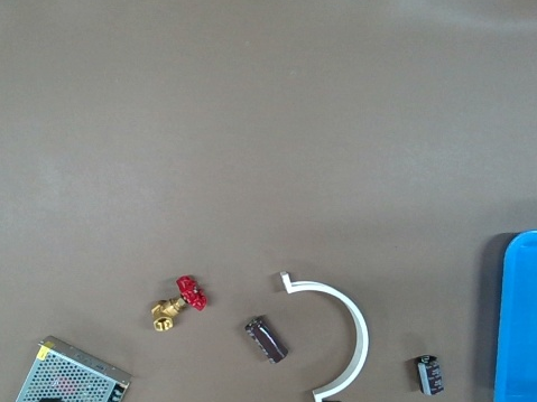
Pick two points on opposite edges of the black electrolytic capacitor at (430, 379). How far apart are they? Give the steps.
Physical size ≈ 5.4 cm
Edge pixels: (424, 355), (434, 394)
Apparent size = √((434 − 424)² + (394 − 355)²) = 40 px
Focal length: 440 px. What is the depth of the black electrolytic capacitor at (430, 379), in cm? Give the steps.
Distance = focal length × physical size / apparent size = 440 × 5.4 / 40 = 59.4 cm
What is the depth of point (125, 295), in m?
0.596
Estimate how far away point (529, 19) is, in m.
0.562
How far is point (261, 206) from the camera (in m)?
0.585
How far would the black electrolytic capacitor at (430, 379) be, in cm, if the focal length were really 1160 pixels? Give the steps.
Distance = focal length × physical size / apparent size = 1160 × 5.4 / 40 = 156.6 cm
